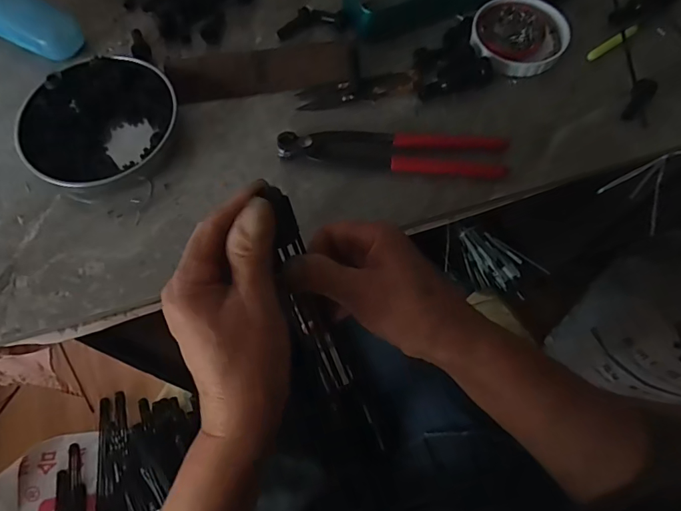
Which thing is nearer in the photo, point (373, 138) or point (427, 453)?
point (373, 138)

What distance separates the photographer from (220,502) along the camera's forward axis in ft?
0.724

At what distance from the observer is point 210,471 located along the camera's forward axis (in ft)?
0.727

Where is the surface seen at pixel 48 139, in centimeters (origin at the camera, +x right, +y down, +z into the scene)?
(-25.8, -10.2, 39.4)

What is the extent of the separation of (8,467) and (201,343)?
1.113 meters

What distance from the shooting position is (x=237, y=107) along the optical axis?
0.446 m

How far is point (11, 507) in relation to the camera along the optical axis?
0.949 metres

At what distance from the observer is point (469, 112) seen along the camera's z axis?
44.0 centimetres

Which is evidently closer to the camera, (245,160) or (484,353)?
(484,353)

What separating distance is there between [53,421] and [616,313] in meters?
1.308

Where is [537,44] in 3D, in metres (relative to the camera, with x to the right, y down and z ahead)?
(0.190, -0.204, 0.469)

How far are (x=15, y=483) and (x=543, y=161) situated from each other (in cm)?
122.8

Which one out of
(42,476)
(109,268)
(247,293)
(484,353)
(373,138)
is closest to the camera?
(247,293)

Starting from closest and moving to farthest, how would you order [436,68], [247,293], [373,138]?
1. [247,293]
2. [373,138]
3. [436,68]

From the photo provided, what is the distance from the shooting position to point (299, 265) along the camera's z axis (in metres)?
0.275

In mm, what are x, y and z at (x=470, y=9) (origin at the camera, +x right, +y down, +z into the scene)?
(132, -251, 491)

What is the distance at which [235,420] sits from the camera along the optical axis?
223 mm

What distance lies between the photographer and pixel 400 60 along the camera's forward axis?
0.460 metres

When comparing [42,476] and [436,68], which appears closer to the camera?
[436,68]

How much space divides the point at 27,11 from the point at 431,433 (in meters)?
0.606

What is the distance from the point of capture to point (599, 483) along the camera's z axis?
10.87 inches

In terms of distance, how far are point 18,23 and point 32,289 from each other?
0.960ft
